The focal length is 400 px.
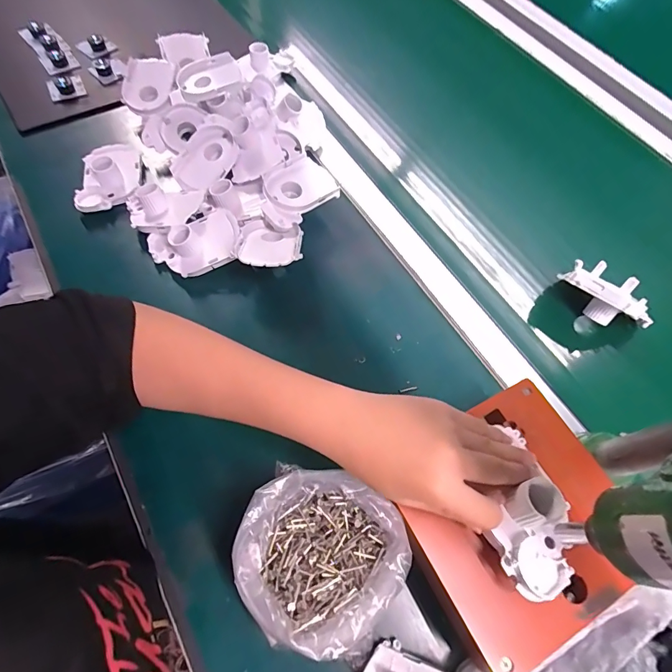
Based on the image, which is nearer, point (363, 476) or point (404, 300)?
point (363, 476)

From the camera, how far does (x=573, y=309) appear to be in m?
0.472

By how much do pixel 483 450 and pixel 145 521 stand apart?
26.8 centimetres

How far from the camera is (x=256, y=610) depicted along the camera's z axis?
24.1cm

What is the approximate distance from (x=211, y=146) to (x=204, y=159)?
0.69 inches

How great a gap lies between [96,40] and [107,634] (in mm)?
710

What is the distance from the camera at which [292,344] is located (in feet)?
1.372

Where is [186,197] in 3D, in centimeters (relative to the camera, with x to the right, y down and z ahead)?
(-17.2, -16.0, 46.7)

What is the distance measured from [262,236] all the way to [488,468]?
322 millimetres

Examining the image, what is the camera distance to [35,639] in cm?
18.5

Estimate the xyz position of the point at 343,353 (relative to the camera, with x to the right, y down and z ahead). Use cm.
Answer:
(0.8, 1.8, 41.7)

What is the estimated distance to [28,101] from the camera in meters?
0.572

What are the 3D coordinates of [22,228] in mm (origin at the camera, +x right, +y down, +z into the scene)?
(-510, -174, 657)

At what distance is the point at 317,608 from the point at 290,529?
0.048 meters

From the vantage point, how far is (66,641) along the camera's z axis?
0.631 feet

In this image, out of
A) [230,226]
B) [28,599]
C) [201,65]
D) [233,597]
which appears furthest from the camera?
[201,65]

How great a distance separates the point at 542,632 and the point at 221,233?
0.435m

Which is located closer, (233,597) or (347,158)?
(233,597)

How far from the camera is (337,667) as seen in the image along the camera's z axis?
302 mm

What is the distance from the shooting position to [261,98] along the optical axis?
0.474m

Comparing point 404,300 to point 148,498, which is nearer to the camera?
point 148,498

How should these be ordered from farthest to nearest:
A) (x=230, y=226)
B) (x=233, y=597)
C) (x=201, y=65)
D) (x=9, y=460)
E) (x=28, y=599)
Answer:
(x=201, y=65) → (x=230, y=226) → (x=233, y=597) → (x=9, y=460) → (x=28, y=599)

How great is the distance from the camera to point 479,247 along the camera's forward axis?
18.55 inches
